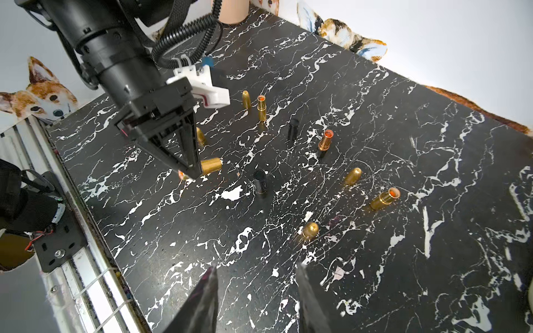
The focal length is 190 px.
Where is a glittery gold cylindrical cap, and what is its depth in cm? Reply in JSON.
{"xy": [352, 177], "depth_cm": 33.2}
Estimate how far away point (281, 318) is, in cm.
27.4
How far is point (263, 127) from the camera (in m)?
0.42
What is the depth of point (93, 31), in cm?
15.3
